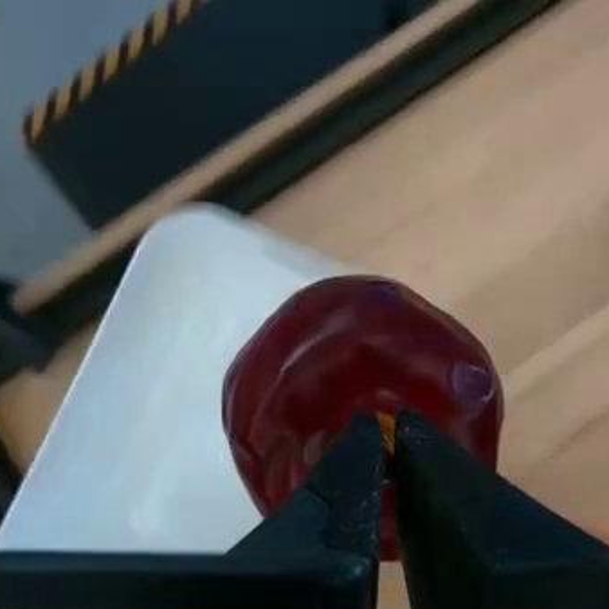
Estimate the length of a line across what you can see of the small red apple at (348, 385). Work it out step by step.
Physical span: about 6.1 cm
Opposite edges: (225, 412), (487, 355)
Apparent span = sqrt((487 - 225)^2 + (412 - 355)^2) = 268 px
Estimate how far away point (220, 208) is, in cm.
30.8
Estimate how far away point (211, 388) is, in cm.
25.0
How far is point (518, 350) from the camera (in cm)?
30.6
